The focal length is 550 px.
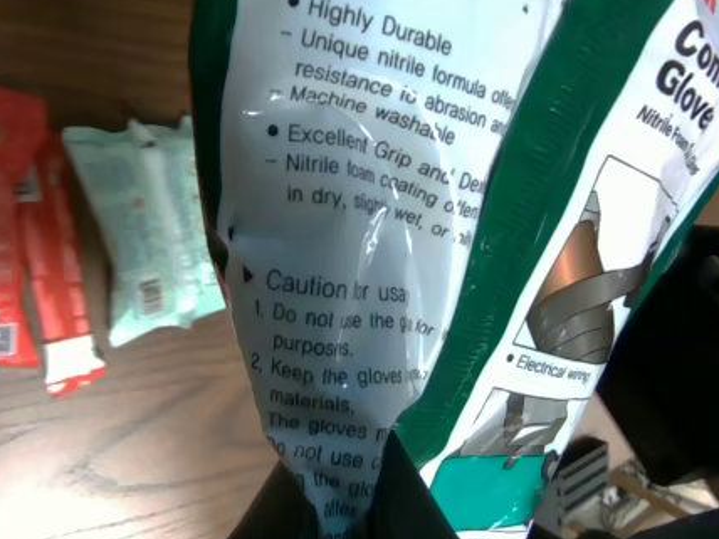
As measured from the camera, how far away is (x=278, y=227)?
7.1 cm

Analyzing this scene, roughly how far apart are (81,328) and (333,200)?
30.1 cm

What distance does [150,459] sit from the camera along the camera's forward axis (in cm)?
36.4

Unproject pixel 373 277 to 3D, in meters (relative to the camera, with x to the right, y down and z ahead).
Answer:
(0.002, 0.001, 0.073)

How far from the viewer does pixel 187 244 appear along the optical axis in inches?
13.39

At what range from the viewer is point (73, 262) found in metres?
0.317

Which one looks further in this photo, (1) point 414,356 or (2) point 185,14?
(2) point 185,14

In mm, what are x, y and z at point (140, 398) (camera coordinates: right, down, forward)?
(-146, 86, 356)

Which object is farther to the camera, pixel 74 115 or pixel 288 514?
pixel 74 115

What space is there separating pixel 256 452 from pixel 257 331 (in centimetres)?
36.9

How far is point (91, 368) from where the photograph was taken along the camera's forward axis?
12.89 inches

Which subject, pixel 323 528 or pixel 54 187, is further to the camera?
pixel 54 187

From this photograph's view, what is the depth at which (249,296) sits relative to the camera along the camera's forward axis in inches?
2.81

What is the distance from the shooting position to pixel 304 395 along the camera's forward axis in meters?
0.072

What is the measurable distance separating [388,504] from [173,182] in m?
0.300

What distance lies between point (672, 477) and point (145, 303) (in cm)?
28.0

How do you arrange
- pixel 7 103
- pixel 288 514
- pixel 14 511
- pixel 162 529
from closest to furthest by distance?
1. pixel 288 514
2. pixel 7 103
3. pixel 14 511
4. pixel 162 529

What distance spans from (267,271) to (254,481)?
384 millimetres

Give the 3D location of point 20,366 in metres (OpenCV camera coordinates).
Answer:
(-0.200, 0.058, 0.313)

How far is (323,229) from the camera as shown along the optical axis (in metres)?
0.071

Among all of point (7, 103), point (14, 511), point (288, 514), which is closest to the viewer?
point (288, 514)

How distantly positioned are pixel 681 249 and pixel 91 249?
1.008ft

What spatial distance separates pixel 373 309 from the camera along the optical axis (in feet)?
0.238
